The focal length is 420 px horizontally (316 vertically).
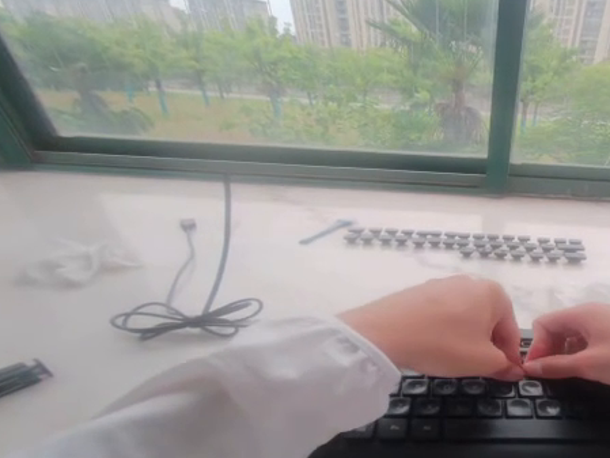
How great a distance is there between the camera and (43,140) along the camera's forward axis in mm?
1138

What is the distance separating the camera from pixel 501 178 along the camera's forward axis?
2.360ft

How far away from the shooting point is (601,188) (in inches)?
26.71

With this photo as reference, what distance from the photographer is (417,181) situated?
32.09 inches

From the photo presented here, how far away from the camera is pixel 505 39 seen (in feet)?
2.034

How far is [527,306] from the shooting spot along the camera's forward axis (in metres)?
0.354

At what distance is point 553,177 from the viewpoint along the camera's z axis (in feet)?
2.309

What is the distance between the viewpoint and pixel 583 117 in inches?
203.85

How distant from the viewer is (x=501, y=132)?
25.97 inches
